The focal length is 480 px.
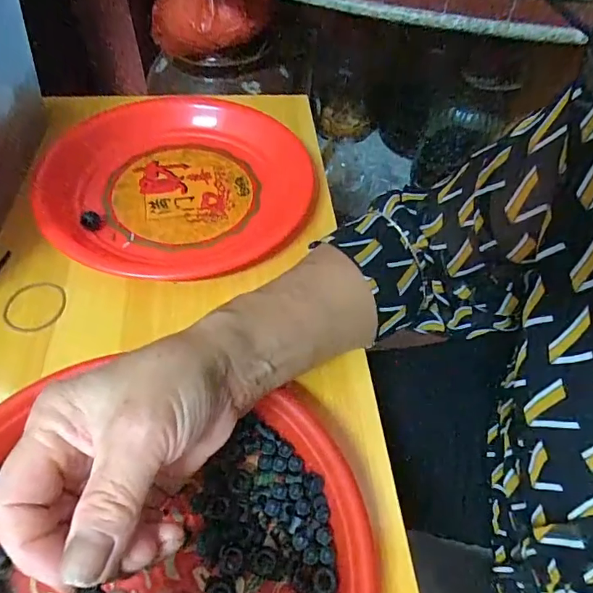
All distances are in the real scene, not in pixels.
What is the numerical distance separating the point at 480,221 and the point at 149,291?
9.45 inches

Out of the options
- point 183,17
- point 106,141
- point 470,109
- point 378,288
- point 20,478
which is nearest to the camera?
point 20,478

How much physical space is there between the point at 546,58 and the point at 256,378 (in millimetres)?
879

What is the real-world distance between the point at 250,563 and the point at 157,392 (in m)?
0.125

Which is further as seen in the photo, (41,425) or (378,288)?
(378,288)

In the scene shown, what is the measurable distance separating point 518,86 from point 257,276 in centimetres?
77.8

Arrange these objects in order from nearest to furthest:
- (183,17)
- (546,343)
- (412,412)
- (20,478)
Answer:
(20,478)
(546,343)
(412,412)
(183,17)

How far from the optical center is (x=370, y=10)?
62.8 centimetres

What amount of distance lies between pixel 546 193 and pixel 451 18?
1.526 feet

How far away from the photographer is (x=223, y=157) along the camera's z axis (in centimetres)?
46.2

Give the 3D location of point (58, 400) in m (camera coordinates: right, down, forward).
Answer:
(-0.097, 0.042, 0.195)

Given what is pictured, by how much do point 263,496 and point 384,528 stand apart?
0.258ft

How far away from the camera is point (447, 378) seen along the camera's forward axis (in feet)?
1.275

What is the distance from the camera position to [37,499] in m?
0.182

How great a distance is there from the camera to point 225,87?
917 mm

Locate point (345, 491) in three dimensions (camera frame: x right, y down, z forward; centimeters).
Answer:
(2.7, 10.7, 26.3)

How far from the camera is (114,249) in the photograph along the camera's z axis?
0.381m

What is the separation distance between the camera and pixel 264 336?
0.818ft

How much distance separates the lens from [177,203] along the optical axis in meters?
0.414

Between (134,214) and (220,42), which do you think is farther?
(220,42)

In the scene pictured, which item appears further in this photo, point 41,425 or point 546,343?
point 546,343

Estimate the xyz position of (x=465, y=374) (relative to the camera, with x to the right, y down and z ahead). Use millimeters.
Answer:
(137, 63, 386)

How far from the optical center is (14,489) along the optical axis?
18.0 cm
